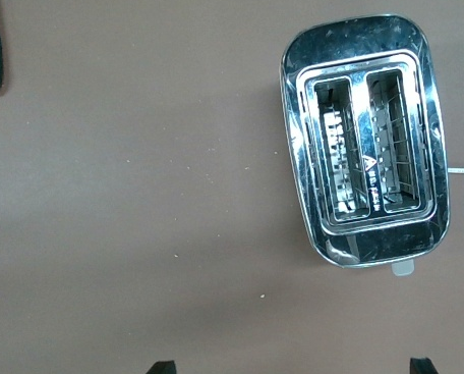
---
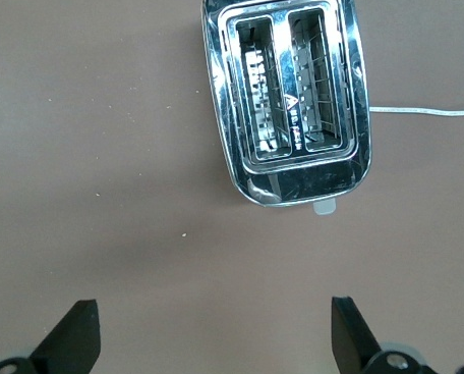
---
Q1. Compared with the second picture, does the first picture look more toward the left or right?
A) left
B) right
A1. A)

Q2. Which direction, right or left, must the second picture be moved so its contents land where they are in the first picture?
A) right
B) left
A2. A)

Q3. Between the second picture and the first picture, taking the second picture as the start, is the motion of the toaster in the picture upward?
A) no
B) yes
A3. A)

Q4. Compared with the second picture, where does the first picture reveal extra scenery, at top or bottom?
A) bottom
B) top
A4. B)

